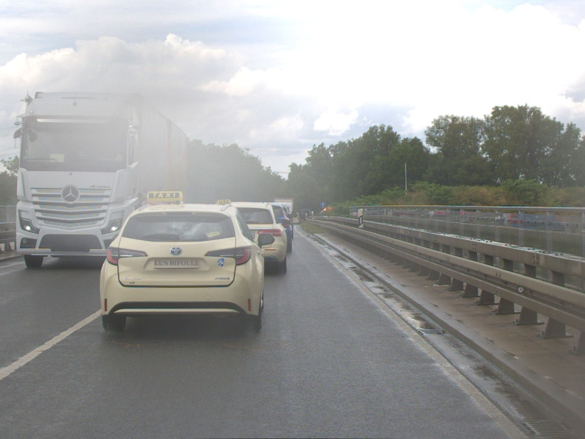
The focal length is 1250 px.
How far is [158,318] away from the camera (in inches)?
505

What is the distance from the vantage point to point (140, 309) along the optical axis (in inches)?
509

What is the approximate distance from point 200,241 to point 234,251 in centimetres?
36

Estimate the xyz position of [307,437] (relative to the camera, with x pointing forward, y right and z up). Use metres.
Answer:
(7.89, 0.09, -1.36)

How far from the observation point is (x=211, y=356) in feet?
39.1

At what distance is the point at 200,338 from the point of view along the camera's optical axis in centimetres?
1337

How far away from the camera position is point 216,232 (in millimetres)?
13638

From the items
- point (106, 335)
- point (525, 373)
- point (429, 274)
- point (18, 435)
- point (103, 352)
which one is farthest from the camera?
point (429, 274)

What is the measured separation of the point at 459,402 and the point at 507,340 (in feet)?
11.5

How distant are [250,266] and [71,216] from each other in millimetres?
15895

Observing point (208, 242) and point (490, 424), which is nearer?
point (490, 424)

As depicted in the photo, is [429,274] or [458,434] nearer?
[458,434]

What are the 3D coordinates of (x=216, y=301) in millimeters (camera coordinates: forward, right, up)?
(12795, -774, -835)

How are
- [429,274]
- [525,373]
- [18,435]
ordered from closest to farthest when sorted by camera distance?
[18,435], [525,373], [429,274]

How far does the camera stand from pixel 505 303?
646 inches

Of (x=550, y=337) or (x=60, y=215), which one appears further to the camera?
(x=60, y=215)

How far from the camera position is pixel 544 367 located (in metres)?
10.5

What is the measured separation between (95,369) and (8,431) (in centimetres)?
291

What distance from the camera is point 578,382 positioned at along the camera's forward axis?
975 centimetres

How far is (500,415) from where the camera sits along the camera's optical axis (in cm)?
877

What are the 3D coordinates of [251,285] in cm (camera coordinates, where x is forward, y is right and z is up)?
(1293, -42, -67)

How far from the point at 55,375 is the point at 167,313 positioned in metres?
2.44

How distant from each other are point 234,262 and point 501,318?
359cm
